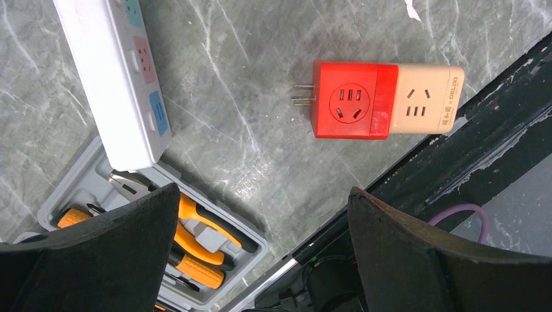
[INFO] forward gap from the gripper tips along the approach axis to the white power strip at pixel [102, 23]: 8.3 cm.
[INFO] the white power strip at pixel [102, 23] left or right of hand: Left.
